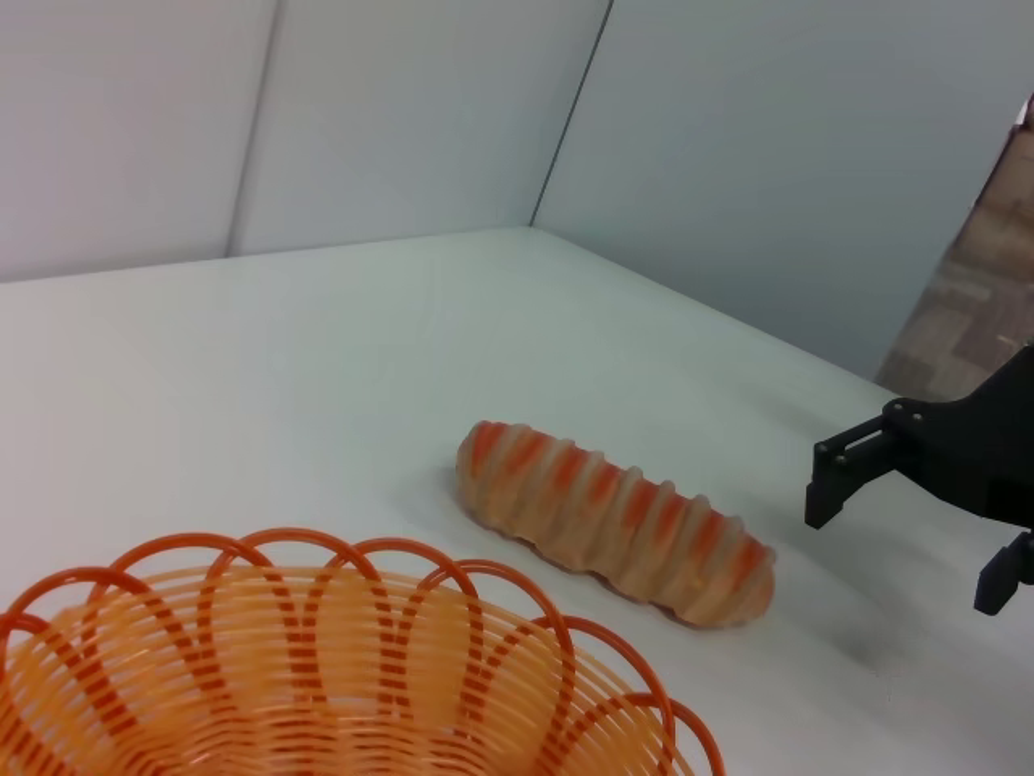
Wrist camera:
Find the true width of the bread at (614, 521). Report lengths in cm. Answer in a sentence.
The span of the bread at (614, 521) from edge to edge is 4.6cm.

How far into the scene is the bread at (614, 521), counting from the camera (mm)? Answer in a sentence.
Seen from the camera, the bread at (614, 521) lies at a depth of 377mm.

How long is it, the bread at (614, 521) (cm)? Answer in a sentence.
Physically, the bread at (614, 521) is about 13.5cm in length.

